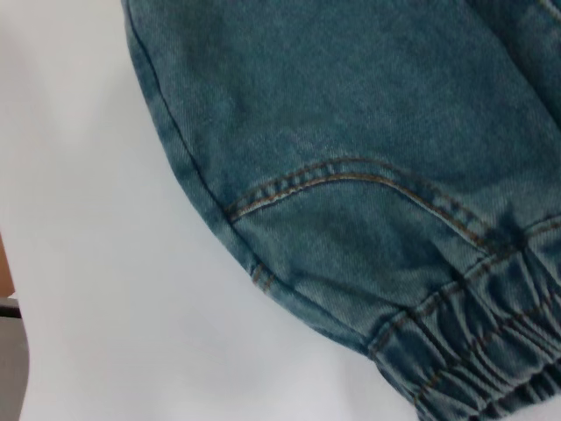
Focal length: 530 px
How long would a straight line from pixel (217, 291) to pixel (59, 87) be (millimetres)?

159mm

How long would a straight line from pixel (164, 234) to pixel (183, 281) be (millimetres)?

28mm

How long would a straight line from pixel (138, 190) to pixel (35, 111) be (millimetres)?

87mm

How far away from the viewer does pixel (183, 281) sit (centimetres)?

28.6cm

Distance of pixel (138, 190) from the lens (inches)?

11.7in

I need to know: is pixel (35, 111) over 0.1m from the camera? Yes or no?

yes

